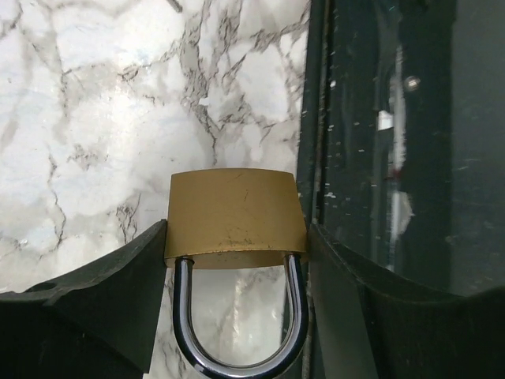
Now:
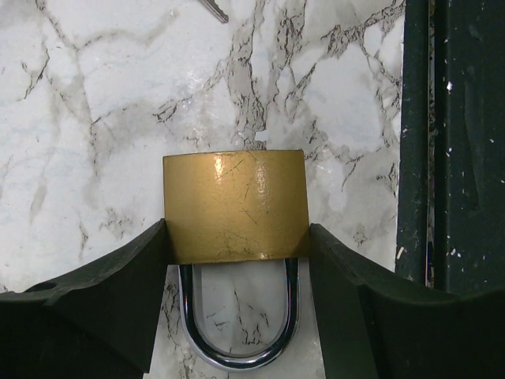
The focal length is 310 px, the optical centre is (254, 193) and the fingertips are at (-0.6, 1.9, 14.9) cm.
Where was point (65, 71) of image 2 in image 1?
[38, 26]
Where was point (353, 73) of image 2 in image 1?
[271, 65]
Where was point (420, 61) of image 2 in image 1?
[317, 65]
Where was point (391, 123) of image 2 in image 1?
[295, 103]
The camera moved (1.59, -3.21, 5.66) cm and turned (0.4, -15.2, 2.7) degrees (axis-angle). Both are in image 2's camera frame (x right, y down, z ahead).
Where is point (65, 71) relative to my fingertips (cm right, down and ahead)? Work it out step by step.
Match in image 1: (38, 26)
Lens distortion: small
Corrected for the turn = (38, 26) rotated by (-0.4, 15.2, -2.7) degrees = (137, 58)
Shift in x = 137 - 65 = 72 px
Pixels from centre = 137 - 254 = -117 px
Depth = (focal length × move right - pixels from centre × move ahead) / shift = (310 × 1.59 - (-117) × 5.66) / 72 = (492.9 - (-662.22)) / 72 = 1155.12 / 72 = 16.0 cm
Right of the camera = (x - centre x) × depth / focal length = (65 - 254) × 16.0 / 310 = -9.8 cm
Down from the camera = (y - centre y) × depth / focal length = (71 - 193) × 16.0 / 310 = -6.3 cm
From the fingertips = (right, down, depth) - fingertips = (-9.8, -6.3, 16.0) - (-0.6, 1.9, 14.9) = (-9.2, -8.2, 1.1) cm
Between the fingers? no
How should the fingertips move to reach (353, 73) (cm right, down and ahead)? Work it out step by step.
Match in image 1: (271, 65)
Lens distortion: small
Corrected for the turn = (271, 65) rotated by (-0.4, 15.2, -2.7) degrees = (350, 59)
Shift in y = 59 - 73 = -14 px
Pixels from centre = 59 - 193 = -134 px
Depth = (focal length × move down - pixels from centre × move ahead) / shift = (310 × (-3.21) - (-134) × 5.66) / (-14) = (-995.1 - (-758.44)) / (-14) = -236.66 / (-14) = 16.9 cm
Right of the camera = (x - centre x) × depth / focal length = (353 - 254) × 16.9 / 310 = 5.4 cm
Down from the camera = (y - centre y) × depth / focal length = (73 - 193) × 16.9 / 310 = -6.5 cm
From the fingertips = (right, down, depth) - fingertips = (5.4, -6.5, 16.9) - (-0.6, 1.9, 14.9) = (6.0, -8.4, 2.0) cm
Between the fingers? no
